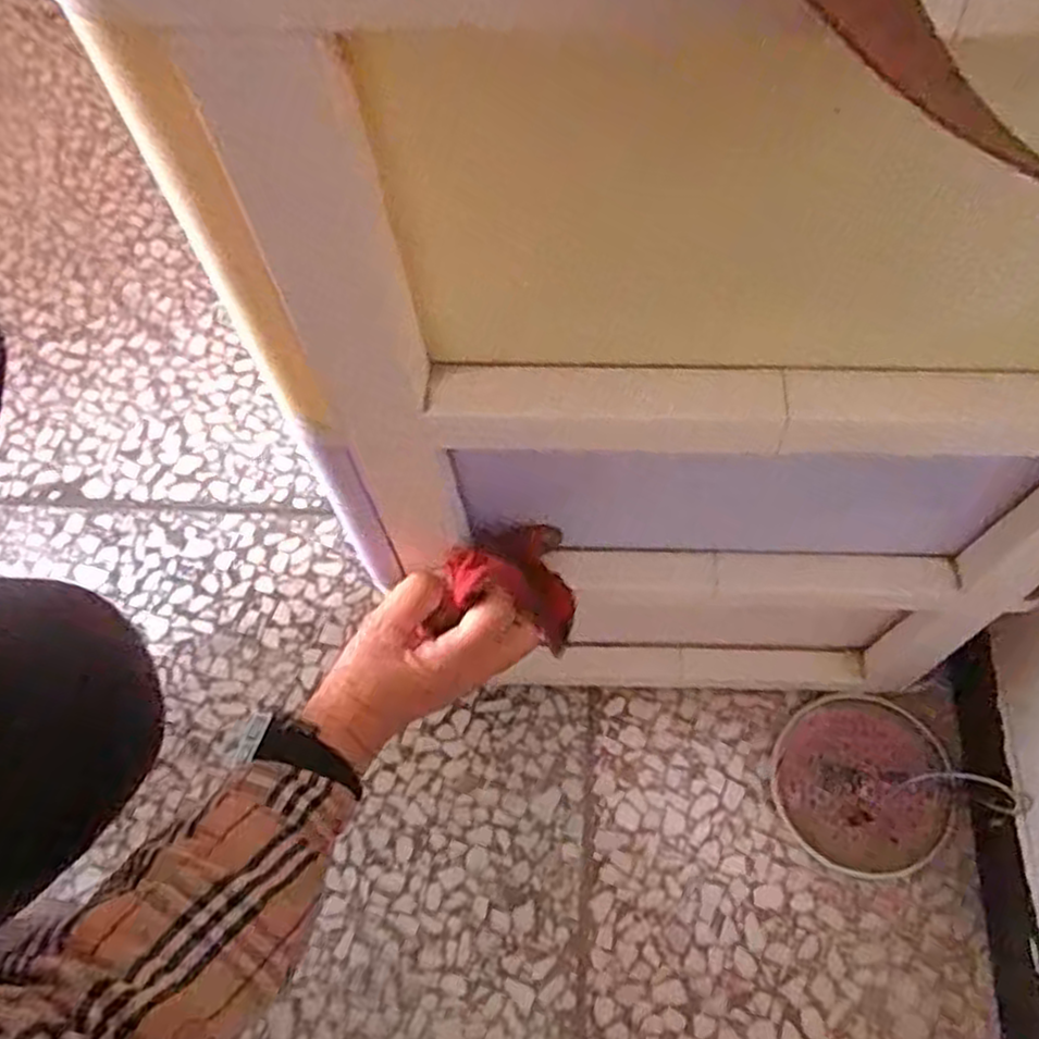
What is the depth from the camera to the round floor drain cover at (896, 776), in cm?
64.5
